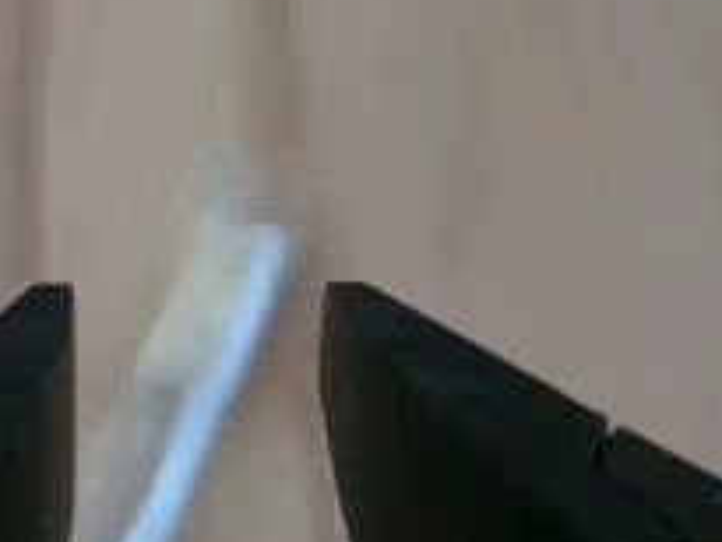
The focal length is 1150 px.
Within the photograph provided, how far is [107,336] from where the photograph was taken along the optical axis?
0.190 metres

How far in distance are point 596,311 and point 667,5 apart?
62 mm

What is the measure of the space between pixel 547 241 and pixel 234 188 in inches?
2.07

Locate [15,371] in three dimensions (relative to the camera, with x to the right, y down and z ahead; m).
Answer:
(-0.025, 0.008, 0.082)

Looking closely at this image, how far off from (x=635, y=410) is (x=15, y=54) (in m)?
0.125

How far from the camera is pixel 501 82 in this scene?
0.212m

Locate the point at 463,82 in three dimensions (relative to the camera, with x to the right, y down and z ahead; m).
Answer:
(0.017, -0.034, 0.212)

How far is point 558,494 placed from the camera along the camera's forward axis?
0.236 feet

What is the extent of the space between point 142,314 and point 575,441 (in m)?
0.123

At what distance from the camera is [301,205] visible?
0.201 m

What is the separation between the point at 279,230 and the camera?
19.7 cm

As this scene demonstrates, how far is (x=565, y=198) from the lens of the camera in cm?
20.4

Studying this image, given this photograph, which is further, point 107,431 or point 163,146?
point 163,146

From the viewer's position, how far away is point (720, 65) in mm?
215

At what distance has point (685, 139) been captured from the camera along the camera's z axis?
0.685 feet

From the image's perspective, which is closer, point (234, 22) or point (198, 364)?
point (198, 364)

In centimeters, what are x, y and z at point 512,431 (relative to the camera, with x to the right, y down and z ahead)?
(0.9, 1.0, 8.0)

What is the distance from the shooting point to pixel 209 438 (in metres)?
0.183

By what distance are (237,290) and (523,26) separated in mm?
75

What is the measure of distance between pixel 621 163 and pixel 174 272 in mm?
77
